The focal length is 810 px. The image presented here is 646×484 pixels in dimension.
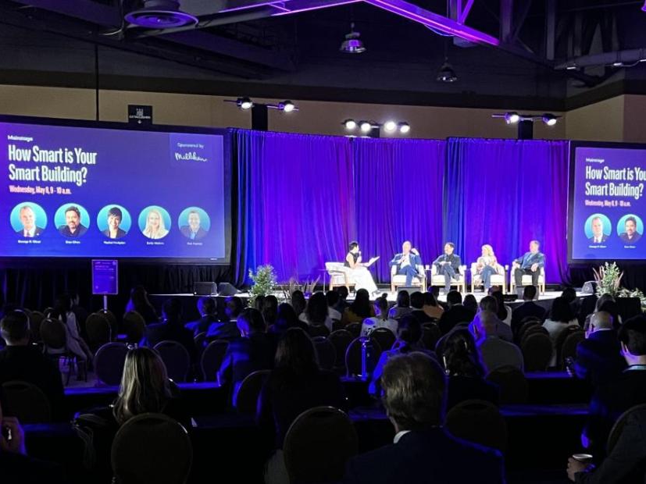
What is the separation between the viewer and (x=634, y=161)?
15664mm

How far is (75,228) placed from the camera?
13.5 meters

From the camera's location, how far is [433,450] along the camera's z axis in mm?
2123

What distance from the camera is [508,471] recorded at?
426 cm

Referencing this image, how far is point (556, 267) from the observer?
56.1 feet

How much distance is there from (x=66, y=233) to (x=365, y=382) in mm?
9142

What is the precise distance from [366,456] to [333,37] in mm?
16954

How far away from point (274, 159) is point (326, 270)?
242 cm

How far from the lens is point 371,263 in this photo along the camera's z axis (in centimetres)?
1610

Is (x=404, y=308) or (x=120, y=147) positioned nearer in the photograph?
(x=404, y=308)

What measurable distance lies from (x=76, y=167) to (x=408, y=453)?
12232 mm

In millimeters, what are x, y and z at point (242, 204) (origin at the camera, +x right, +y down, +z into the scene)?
(-1527, -707, 15585)

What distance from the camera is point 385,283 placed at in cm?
1715

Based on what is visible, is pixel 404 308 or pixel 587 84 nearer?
pixel 404 308

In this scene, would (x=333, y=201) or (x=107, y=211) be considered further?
(x=333, y=201)

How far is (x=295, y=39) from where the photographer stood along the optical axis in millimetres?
17633

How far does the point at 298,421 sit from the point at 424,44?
16313 mm

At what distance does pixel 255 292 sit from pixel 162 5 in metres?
5.40

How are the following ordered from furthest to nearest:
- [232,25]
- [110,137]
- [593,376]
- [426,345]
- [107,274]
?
1. [232,25]
2. [110,137]
3. [107,274]
4. [426,345]
5. [593,376]

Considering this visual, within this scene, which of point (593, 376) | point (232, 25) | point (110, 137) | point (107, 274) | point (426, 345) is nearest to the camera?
point (593, 376)

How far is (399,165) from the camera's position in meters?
17.2

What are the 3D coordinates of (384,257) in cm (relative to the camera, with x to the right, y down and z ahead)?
(132, 33, 1722)

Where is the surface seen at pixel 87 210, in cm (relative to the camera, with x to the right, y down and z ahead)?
(-386, -52, 1358)
